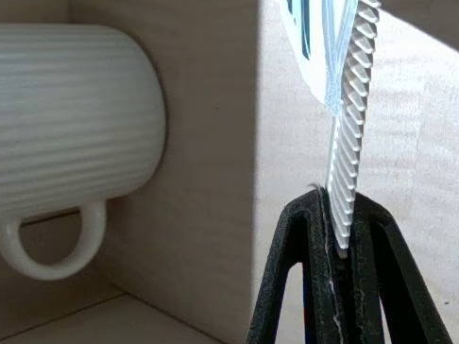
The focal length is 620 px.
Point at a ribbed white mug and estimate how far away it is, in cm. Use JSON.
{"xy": [29, 94], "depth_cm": 26.2}
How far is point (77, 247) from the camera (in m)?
0.330
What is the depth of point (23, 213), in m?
0.286
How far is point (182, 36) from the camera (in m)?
0.297
